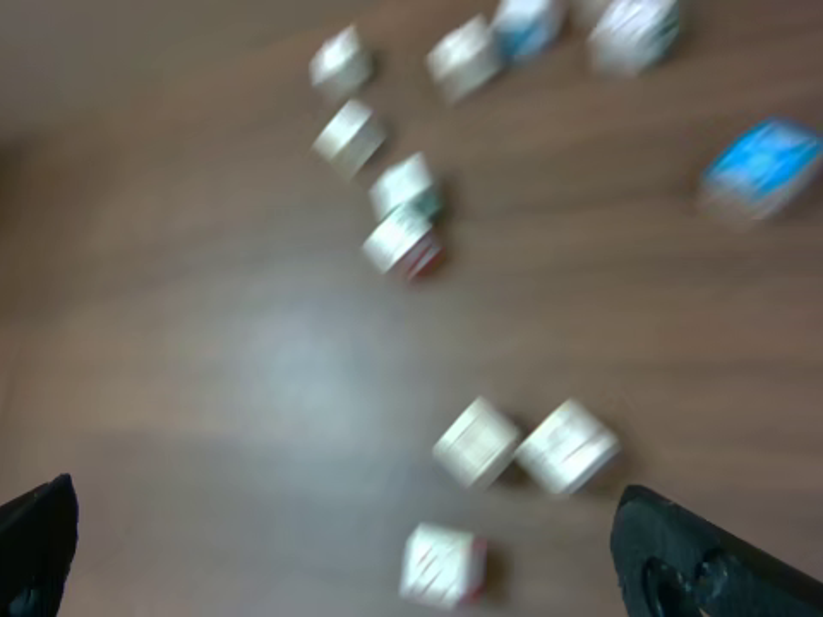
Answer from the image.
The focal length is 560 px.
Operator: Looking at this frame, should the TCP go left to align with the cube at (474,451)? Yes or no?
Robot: no
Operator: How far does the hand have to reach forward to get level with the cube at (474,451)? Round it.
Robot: It's 6 in.
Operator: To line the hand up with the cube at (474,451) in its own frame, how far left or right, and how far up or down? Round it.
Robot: Move the gripper 3 in right and 5 in down.
